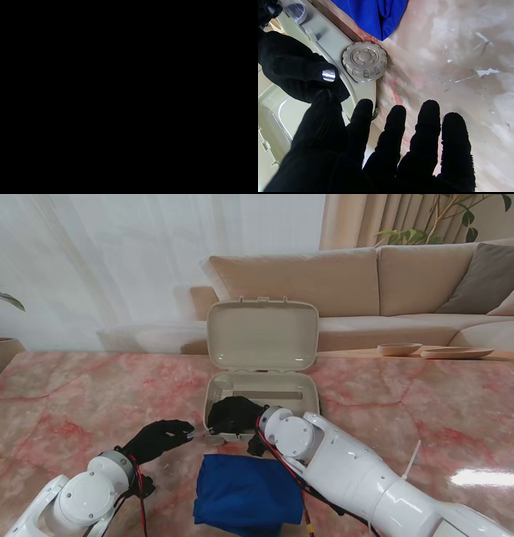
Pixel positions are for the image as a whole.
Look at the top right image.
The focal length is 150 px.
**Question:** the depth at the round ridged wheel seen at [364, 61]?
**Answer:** Looking through the camera, the round ridged wheel seen at [364, 61] is about 17.9 centimeters away.

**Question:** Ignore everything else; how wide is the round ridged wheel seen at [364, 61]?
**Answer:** Measured across, the round ridged wheel seen at [364, 61] comes to 5.6 centimeters.

